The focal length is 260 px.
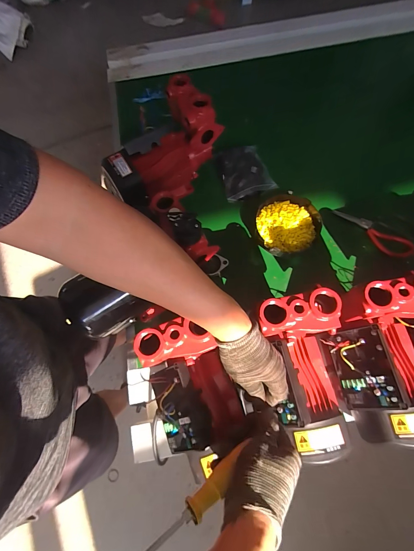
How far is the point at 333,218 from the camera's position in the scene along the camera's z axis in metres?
0.619

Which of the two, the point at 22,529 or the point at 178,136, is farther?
the point at 22,529

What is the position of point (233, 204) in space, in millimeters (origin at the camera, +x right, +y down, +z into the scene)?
(65, -174, 631)

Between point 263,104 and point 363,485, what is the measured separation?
1548 mm

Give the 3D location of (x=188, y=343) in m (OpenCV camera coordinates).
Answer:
(-0.026, 0.094, 0.358)

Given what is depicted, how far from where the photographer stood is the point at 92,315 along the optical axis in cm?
36.8

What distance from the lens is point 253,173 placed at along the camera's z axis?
0.622m

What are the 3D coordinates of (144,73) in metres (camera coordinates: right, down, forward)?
(-0.195, -0.625, 0.799)

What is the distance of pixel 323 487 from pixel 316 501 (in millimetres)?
64

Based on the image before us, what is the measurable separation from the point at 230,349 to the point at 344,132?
0.935m

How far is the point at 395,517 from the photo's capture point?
966 mm

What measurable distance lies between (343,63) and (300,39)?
5.83 inches

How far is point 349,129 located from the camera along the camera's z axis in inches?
34.85

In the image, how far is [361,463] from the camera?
3.728 ft

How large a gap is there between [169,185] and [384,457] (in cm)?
142.4

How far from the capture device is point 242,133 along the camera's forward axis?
95.0 centimetres

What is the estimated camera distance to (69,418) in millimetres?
436

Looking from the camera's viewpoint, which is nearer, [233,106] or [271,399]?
[271,399]

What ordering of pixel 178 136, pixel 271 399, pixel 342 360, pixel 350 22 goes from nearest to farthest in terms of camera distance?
pixel 271 399, pixel 342 360, pixel 178 136, pixel 350 22

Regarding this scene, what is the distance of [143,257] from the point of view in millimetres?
260

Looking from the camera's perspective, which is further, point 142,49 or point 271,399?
point 142,49

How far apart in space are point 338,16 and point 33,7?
2.146 m

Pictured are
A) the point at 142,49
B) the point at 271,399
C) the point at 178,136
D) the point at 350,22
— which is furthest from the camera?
the point at 142,49
